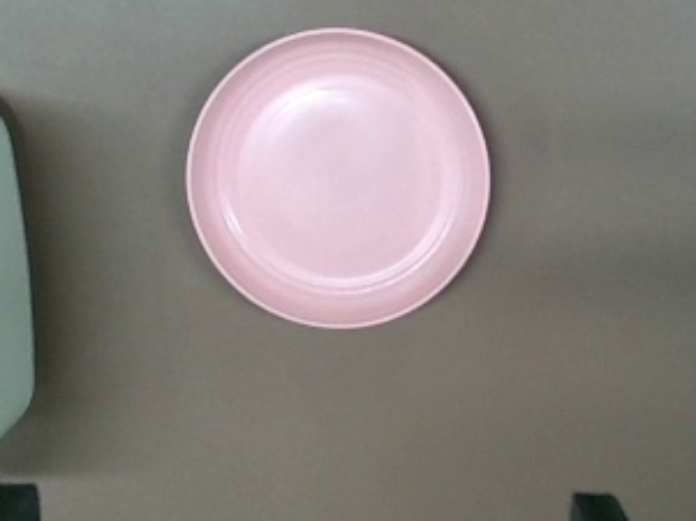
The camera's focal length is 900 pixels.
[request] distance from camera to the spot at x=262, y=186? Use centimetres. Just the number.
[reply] 61.1
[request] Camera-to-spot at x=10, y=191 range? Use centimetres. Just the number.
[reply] 59.1
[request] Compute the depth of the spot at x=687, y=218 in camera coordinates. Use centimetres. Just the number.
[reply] 60.1
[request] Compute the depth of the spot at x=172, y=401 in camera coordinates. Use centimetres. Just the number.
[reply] 65.6
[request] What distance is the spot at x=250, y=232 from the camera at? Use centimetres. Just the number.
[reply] 61.8
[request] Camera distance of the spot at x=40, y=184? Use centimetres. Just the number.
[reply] 62.0
